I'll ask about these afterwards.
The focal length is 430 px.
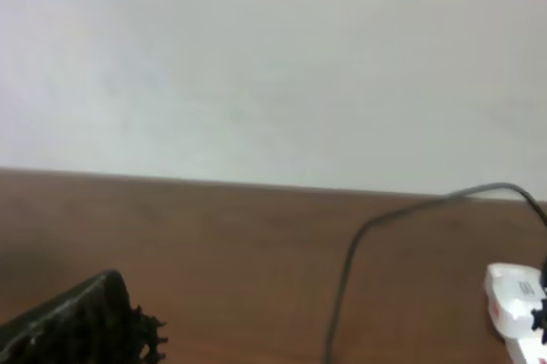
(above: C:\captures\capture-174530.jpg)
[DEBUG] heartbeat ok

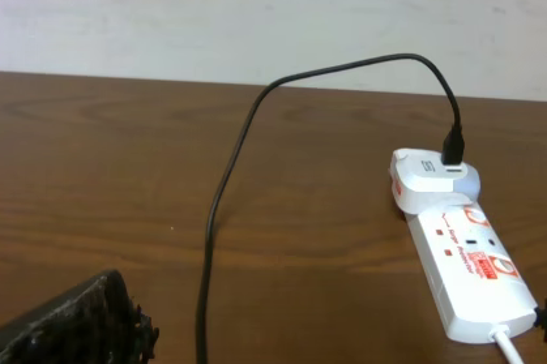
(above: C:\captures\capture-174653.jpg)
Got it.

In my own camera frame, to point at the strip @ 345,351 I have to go down.
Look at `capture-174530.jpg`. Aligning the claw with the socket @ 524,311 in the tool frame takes 15.0 centimeters right and 18.3 centimeters down.
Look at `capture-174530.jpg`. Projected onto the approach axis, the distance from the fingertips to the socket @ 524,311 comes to 18.3 centimeters.
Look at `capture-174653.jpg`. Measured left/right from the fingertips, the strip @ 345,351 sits 0.6 centimeters right.
